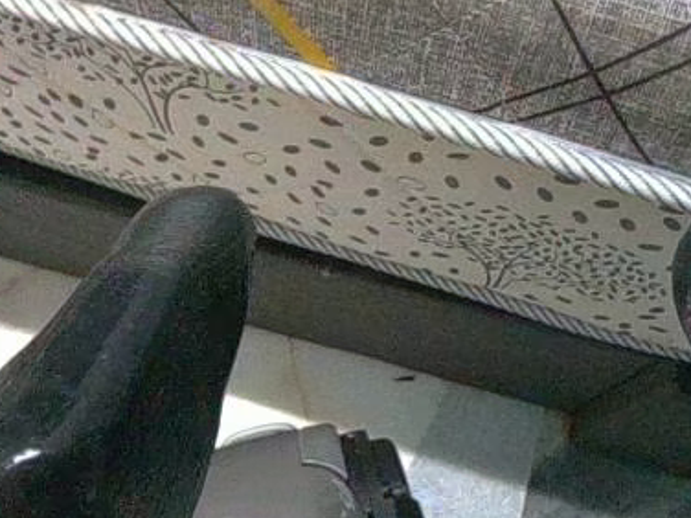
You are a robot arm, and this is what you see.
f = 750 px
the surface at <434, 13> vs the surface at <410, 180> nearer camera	The surface at <434, 13>
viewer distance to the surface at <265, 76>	8.6 inches
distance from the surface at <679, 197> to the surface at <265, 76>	4.9 inches
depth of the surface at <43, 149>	13.6 inches
